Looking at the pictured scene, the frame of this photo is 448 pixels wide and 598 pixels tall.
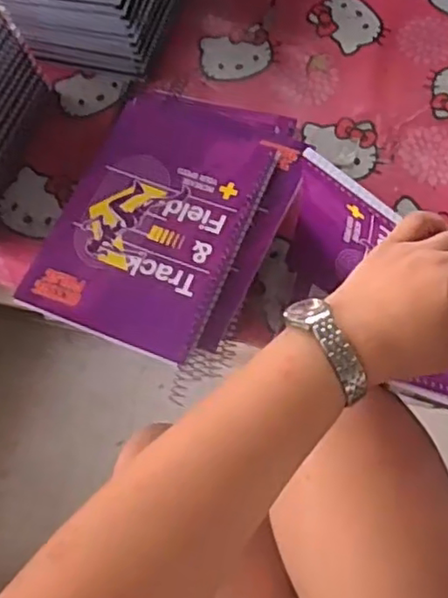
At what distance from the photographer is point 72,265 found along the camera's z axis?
0.516 m

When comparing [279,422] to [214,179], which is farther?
[214,179]

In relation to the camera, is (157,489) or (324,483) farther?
(324,483)

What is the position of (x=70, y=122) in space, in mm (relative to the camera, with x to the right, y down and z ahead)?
(-161, -185, 659)

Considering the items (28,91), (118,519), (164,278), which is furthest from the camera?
(28,91)

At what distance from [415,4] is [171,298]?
0.449 m

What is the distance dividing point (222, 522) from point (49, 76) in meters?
0.516

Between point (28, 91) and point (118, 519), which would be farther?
point (28, 91)

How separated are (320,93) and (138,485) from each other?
45.8cm

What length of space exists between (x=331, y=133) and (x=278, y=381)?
0.351m

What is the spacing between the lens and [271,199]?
525mm

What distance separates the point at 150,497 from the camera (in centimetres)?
32.6

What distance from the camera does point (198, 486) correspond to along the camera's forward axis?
13.10 inches

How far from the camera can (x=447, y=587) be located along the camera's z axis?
0.440m

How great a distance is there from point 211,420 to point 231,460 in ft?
0.073

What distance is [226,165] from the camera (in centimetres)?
53.4

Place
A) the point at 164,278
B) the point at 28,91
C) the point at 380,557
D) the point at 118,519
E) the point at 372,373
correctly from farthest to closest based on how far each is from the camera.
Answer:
1. the point at 28,91
2. the point at 164,278
3. the point at 380,557
4. the point at 372,373
5. the point at 118,519

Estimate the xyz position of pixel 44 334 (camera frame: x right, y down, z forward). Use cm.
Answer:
(-35.6, 6.5, 132.0)

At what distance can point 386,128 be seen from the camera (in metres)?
0.614

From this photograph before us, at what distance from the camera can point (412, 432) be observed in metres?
0.492

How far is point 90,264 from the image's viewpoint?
516 mm

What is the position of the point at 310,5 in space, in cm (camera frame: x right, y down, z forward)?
(9.8, -33.4, 67.6)

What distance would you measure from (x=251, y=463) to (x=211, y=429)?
0.027 meters
